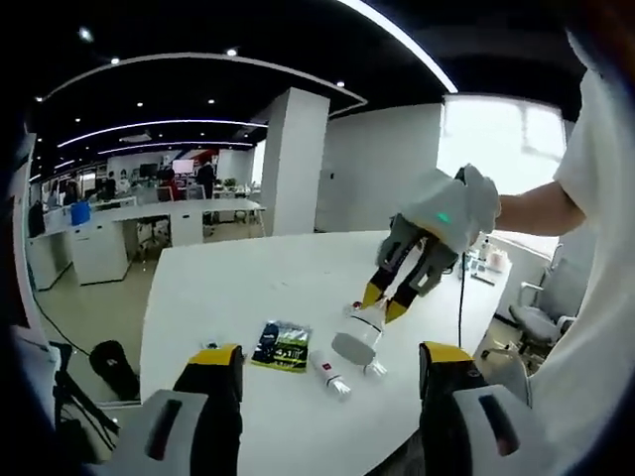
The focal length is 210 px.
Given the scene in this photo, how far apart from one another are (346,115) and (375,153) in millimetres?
1155

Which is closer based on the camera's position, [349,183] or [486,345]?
[486,345]

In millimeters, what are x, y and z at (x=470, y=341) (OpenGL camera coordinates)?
(417, -265, -465)

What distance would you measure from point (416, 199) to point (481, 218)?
0.195 ft

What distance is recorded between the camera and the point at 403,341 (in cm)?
47.9

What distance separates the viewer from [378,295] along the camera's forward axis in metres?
0.232

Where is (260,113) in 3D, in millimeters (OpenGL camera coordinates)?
(-1511, 3084, -3790)

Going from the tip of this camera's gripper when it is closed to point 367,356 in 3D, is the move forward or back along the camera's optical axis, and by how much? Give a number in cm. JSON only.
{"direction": "forward", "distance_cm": 3.2}

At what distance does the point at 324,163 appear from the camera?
3972mm

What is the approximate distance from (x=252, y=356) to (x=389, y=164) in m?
3.100

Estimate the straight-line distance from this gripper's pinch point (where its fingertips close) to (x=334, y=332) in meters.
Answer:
0.410

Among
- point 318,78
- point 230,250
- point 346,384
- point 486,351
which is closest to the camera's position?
point 346,384

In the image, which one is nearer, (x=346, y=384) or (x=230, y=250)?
(x=346, y=384)

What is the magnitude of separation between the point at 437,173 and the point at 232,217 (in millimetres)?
5221

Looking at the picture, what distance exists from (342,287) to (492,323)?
206.9cm

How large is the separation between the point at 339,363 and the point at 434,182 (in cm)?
39.1

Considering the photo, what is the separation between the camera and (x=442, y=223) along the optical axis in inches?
5.80

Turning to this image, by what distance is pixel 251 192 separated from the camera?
501.4cm

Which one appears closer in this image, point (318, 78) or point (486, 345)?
point (486, 345)

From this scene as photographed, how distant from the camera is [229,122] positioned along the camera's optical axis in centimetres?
389.3

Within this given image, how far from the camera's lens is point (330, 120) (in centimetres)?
371.8

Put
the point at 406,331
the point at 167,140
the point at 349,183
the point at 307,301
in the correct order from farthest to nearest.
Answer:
the point at 167,140
the point at 349,183
the point at 307,301
the point at 406,331

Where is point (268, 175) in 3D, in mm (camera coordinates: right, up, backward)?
(-888, 1136, -2905)

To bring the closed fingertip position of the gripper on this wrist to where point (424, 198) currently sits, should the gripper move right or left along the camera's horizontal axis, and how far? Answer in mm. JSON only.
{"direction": "right", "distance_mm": 81}

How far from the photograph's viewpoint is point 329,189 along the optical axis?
394.6cm

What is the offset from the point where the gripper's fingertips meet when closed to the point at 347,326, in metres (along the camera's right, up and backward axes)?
(0.020, -0.016, -0.050)

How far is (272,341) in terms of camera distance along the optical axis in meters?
0.439
